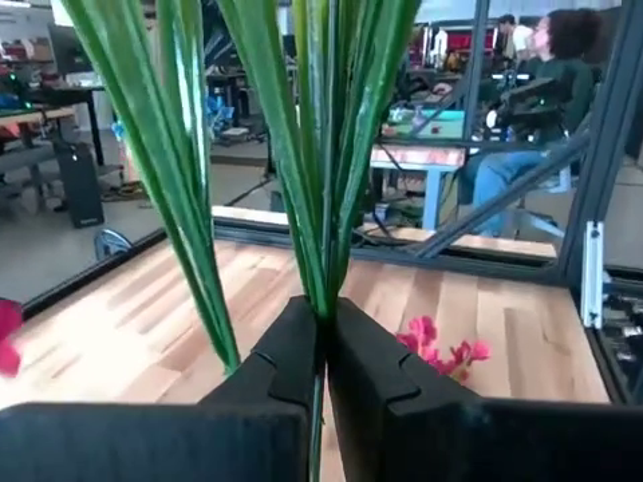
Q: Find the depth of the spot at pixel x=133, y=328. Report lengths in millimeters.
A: 574 millimeters
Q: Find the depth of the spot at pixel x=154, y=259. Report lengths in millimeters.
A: 778 millimeters
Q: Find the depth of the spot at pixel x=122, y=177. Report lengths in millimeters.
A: 4254 millimeters
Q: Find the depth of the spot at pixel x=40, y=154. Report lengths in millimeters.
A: 3330 millimeters
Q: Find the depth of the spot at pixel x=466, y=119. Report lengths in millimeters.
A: 1796 millimeters
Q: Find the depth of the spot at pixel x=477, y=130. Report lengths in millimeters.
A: 1791 millimeters
